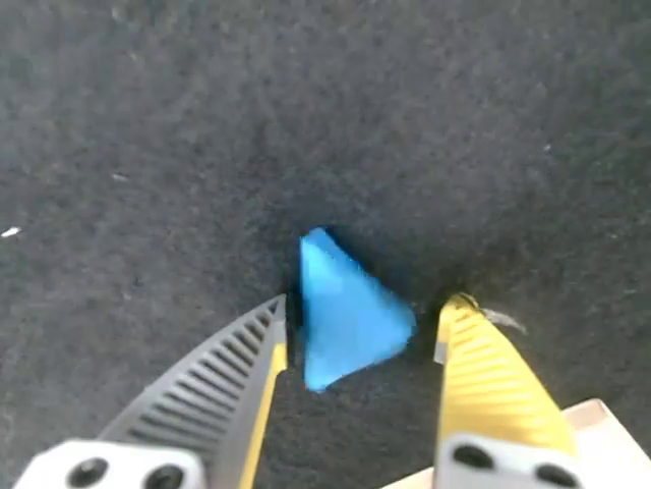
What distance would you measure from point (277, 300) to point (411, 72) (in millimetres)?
63

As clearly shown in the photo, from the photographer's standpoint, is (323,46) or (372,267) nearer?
(323,46)

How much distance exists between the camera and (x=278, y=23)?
86 millimetres

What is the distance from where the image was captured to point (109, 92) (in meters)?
0.094

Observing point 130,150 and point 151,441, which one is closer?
point 151,441

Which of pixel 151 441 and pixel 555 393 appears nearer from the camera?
pixel 151 441

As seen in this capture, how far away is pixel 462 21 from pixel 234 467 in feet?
0.284

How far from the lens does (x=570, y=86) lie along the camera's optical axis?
8.9cm

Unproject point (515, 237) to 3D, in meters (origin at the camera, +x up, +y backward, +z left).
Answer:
(0.000, -0.108, -0.046)

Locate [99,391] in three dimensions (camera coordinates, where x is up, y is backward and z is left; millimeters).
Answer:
(-48, -146, 68)

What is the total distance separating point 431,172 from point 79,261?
8.9cm

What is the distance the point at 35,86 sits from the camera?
0.094 metres

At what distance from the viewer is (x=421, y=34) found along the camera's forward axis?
0.085 meters

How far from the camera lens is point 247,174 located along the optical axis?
0.102 metres

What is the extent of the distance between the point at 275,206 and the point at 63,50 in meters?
0.052

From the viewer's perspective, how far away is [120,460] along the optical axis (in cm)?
7.1

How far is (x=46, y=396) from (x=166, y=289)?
0.215 feet

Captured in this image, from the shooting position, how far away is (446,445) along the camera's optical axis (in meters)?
0.074

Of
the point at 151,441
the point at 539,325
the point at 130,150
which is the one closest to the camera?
the point at 151,441

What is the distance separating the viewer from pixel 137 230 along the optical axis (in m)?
0.112

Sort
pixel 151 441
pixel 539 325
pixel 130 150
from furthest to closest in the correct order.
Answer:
pixel 539 325 > pixel 130 150 > pixel 151 441

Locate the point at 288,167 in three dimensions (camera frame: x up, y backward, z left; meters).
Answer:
(0.015, -0.101, 0.006)

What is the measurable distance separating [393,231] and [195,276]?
51 mm
